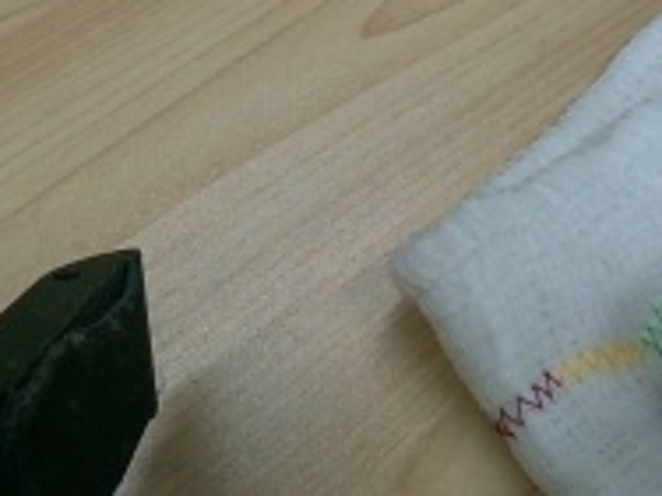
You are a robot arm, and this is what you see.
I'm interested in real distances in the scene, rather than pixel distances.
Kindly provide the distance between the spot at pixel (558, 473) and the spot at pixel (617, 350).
1.9 cm
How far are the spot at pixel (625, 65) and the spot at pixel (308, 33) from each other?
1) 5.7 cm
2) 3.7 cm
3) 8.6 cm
1
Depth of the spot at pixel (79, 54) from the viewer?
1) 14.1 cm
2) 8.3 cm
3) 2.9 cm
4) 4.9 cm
1
